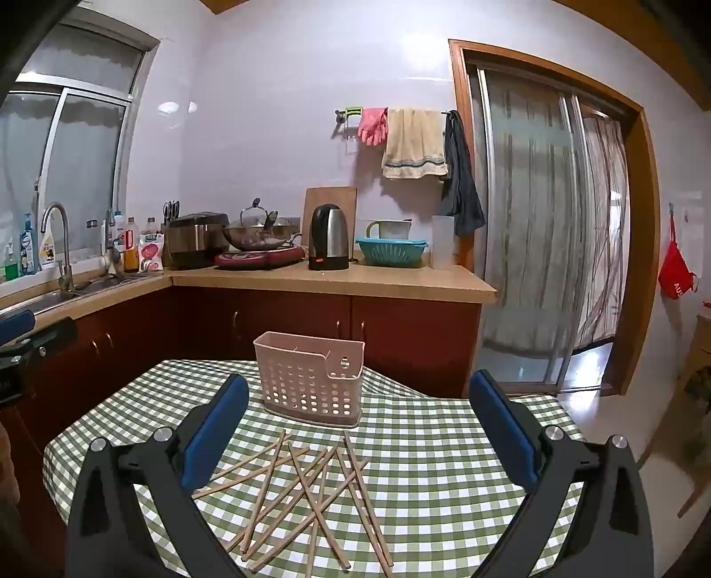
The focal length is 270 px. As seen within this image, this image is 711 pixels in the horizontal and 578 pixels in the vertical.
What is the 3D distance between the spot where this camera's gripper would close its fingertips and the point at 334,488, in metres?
0.291

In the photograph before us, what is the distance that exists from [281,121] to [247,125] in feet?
0.728

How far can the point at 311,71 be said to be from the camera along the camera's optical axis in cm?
111.1

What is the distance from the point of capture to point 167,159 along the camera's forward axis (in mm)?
1250

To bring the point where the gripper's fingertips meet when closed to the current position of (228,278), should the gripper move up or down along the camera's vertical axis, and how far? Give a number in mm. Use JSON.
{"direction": "up", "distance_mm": 105}

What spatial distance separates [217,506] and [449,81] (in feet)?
5.659

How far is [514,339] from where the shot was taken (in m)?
1.505

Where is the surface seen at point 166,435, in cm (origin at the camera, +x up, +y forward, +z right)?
(-4.4, 6.4, -6.2)

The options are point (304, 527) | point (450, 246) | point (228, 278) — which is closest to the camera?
point (304, 527)

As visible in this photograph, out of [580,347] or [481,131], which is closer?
[481,131]

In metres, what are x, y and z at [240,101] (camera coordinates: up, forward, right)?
(1.203, 1.214, -0.711)

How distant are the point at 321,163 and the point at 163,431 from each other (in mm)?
1387

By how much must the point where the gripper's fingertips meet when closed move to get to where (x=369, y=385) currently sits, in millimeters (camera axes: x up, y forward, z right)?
(-178, 535, 29)

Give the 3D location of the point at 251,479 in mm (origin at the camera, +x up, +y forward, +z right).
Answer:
(-260, 309, -152)

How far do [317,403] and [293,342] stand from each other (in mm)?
120

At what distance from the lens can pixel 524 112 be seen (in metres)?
1.164

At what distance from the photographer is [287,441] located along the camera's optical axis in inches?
15.89

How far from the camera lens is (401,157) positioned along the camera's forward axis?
3.618ft

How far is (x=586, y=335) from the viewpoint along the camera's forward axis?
1393mm

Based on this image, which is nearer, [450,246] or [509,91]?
[450,246]

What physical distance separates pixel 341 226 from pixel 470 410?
0.720 meters

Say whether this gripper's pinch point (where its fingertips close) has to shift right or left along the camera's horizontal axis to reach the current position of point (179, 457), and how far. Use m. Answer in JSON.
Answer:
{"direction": "left", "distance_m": 0.056}

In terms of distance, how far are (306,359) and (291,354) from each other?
0.086 ft

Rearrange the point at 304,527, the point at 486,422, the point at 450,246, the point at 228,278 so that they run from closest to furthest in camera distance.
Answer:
the point at 486,422 < the point at 304,527 < the point at 228,278 < the point at 450,246

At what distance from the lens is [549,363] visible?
1.427 metres

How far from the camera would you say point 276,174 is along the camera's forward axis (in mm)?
1294

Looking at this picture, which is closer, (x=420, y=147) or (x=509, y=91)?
(x=420, y=147)
